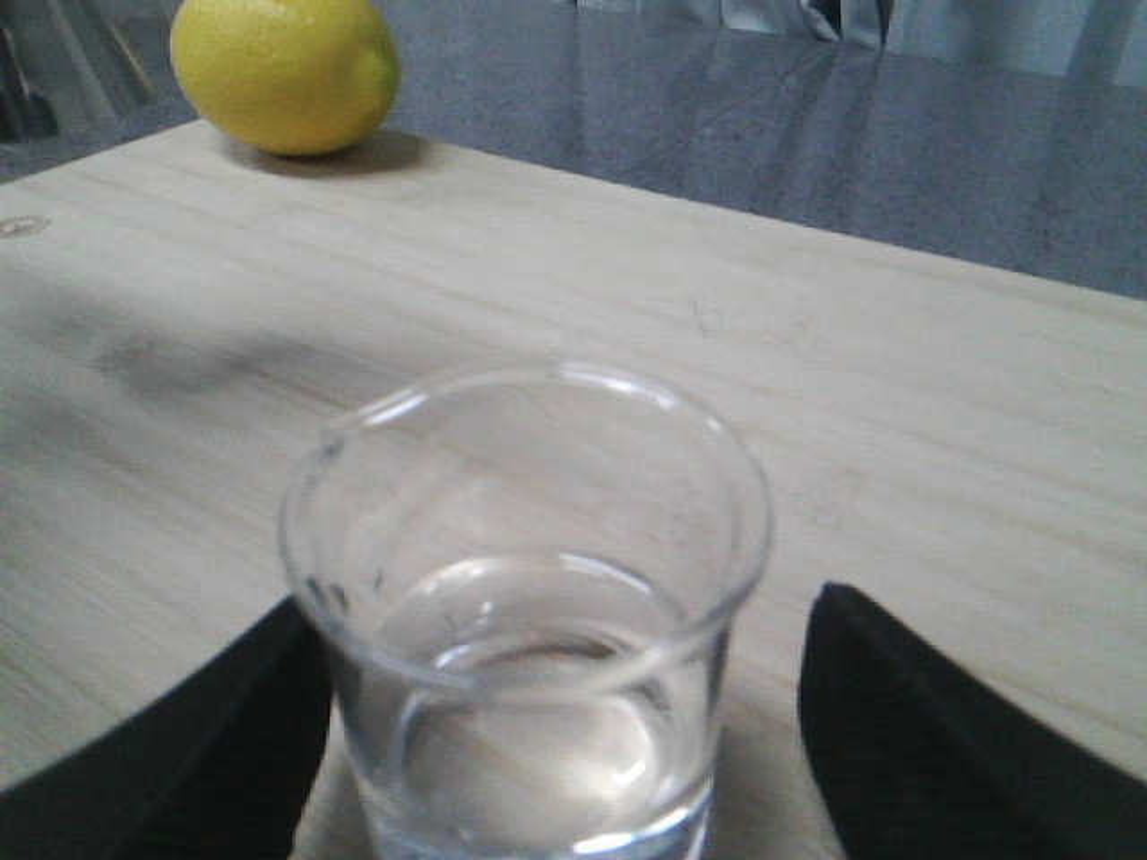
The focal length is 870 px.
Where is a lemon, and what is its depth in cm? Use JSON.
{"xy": [296, 76], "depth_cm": 29.6}
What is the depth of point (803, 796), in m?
0.125
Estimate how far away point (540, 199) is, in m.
0.306
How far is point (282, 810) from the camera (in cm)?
9.3
